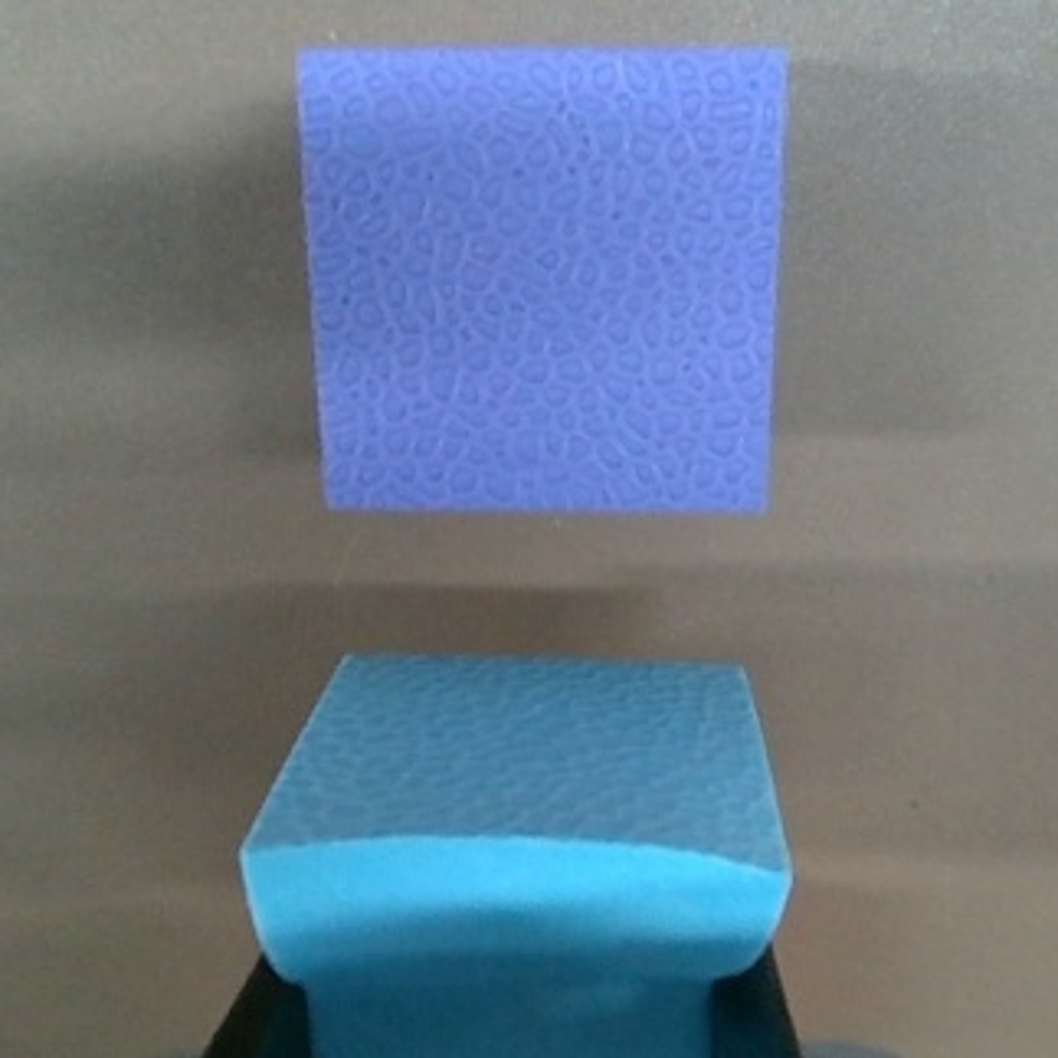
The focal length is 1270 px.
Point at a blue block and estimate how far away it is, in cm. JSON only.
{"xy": [515, 784], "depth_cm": 15.1}
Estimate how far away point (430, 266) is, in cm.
15.6
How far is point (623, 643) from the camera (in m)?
0.243
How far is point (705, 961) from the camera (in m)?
0.140
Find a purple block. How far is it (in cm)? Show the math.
Position in the image: (542, 276)
Opposite edges: (309, 280), (777, 280)
Apparent size = 777 − 309 = 468 px
Physical size ≈ 5.8 cm
Distance from the camera = focal length × physical size / apparent size = 1270 × 5.8 / 468 = 15.7 cm
